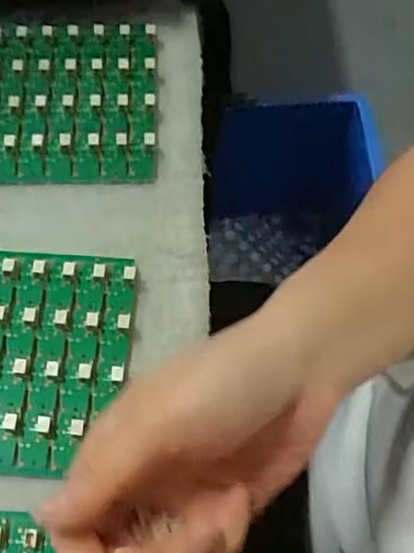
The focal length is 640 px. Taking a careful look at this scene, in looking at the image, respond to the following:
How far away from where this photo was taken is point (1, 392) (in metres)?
0.321

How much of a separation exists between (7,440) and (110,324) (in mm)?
82

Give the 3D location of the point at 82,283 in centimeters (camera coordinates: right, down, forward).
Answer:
(-6.9, 0.4, 35.5)

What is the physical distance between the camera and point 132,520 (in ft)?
0.828

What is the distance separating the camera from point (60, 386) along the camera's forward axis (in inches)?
12.75

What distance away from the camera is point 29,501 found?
0.295 meters

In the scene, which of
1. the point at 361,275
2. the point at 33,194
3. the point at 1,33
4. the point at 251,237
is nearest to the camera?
the point at 361,275

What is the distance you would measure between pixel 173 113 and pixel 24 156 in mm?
97

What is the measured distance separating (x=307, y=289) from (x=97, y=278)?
0.123m

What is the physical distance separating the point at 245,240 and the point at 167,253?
286mm

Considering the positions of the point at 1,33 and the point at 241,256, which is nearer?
the point at 1,33

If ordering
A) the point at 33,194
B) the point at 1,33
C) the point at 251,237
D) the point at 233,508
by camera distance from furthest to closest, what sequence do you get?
the point at 251,237 > the point at 1,33 > the point at 33,194 > the point at 233,508

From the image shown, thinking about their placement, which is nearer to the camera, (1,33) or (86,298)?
(86,298)

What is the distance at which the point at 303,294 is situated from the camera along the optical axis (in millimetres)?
287

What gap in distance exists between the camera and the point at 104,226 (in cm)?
38.3

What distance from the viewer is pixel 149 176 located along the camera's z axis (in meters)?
0.399

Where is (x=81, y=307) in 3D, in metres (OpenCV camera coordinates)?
(-0.069, 0.017, 0.350)

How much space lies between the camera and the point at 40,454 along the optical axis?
30.8 cm

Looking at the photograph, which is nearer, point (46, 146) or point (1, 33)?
point (46, 146)

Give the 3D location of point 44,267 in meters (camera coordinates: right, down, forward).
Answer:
(-0.090, -0.005, 0.354)

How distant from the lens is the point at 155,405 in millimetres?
233

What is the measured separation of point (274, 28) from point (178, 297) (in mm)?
281

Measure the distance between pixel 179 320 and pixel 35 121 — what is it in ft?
0.536
